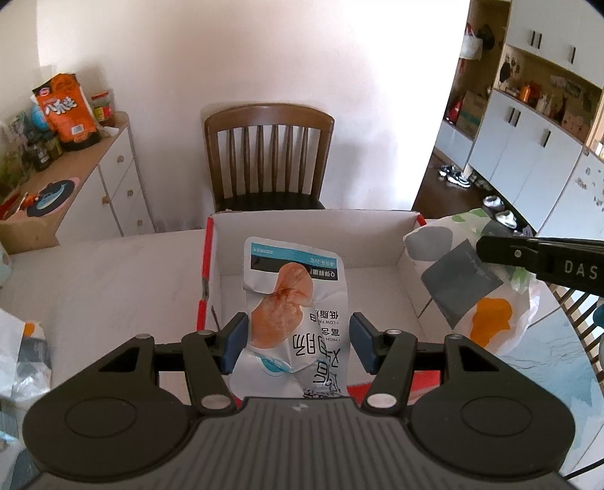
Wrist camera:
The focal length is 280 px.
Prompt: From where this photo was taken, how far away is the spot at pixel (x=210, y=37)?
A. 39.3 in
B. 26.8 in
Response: B. 26.8 in

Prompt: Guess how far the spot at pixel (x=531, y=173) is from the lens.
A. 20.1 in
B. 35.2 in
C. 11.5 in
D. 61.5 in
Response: D. 61.5 in

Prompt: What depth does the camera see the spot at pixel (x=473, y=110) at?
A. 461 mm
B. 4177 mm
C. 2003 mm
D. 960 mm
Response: C. 2003 mm

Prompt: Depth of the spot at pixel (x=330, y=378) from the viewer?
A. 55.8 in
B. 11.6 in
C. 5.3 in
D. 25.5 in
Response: C. 5.3 in

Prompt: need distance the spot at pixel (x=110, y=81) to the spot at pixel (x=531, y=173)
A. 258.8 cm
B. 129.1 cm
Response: A. 258.8 cm

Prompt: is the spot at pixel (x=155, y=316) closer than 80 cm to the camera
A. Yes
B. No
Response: A. Yes

